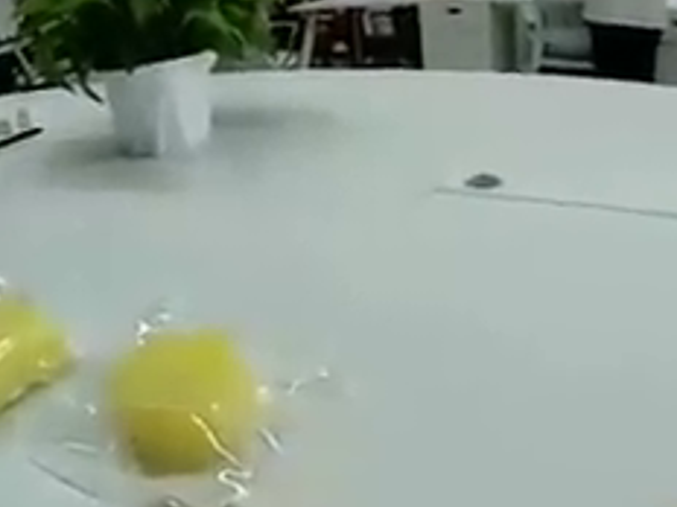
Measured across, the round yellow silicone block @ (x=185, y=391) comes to seventy-nine millimetres.
